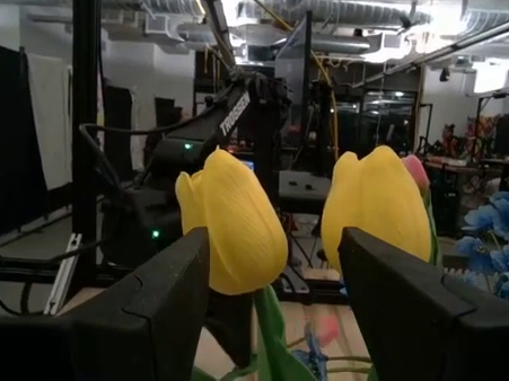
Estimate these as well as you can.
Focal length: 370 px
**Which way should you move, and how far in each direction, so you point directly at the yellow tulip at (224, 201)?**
Left by 1.7 cm / up by 1.0 cm

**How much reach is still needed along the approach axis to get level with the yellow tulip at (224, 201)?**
0.8 cm

